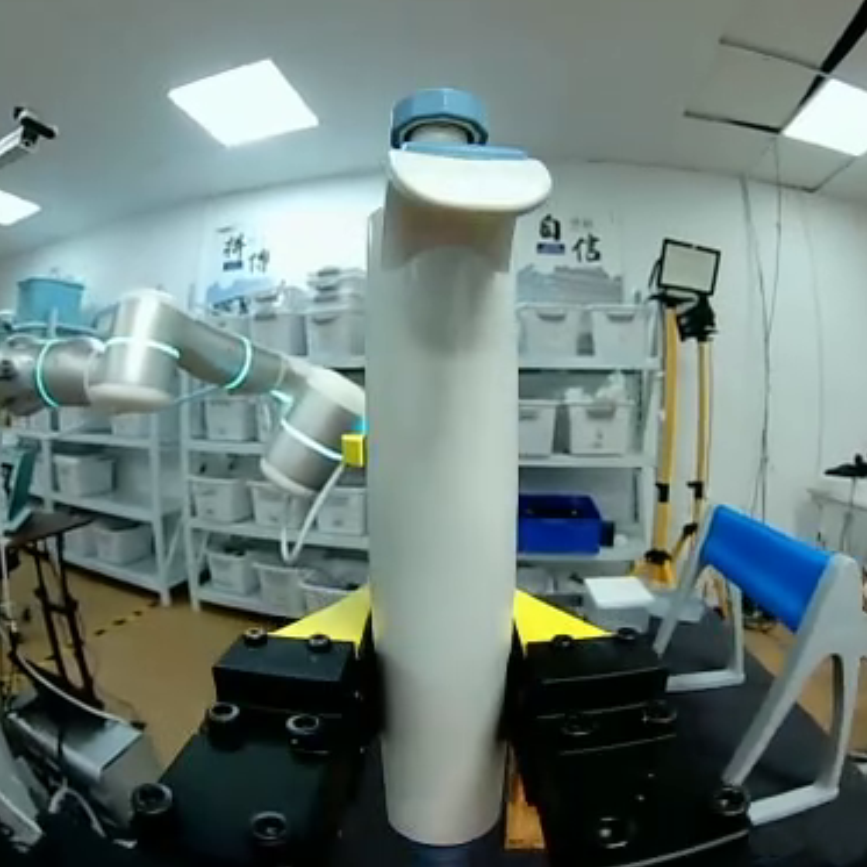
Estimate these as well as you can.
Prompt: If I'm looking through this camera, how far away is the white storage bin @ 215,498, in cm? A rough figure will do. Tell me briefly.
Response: 229cm or so.

